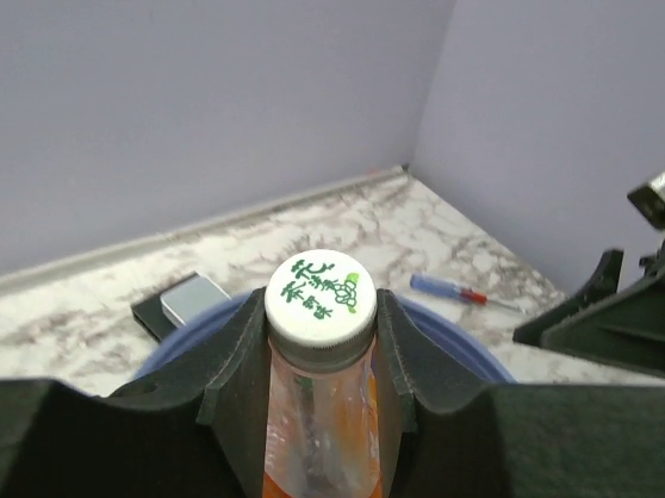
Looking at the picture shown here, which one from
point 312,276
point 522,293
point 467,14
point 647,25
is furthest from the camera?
point 467,14

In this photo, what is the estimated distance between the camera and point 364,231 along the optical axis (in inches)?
32.86

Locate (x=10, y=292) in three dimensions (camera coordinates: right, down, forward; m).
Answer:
(-0.435, 0.059, 0.639)

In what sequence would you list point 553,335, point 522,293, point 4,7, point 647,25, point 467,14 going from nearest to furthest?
point 553,335
point 4,7
point 647,25
point 522,293
point 467,14

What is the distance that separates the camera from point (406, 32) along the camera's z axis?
0.815m

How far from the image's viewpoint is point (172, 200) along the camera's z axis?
74.5 cm

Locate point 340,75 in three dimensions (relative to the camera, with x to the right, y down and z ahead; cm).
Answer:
(1.3, -29.4, 78.7)

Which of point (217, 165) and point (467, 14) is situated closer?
point (217, 165)

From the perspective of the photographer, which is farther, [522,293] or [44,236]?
[522,293]

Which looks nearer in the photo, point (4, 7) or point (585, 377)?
point (4, 7)

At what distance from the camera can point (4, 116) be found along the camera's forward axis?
0.541m

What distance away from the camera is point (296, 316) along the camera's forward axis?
0.388 feet

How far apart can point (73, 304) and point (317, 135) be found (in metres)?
0.473

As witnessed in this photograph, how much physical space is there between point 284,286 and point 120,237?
68.5cm

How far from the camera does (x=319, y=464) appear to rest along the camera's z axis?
15.6cm

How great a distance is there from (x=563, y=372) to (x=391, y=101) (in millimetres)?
565

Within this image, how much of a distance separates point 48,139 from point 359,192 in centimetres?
53.3

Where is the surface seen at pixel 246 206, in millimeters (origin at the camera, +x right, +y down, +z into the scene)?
(-155, -76, 844)

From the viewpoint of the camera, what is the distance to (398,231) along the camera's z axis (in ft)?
2.781

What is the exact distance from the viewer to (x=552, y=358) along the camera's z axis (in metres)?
0.669

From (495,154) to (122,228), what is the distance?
0.662 m

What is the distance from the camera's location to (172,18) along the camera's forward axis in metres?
0.580

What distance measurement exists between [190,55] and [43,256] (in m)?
0.354
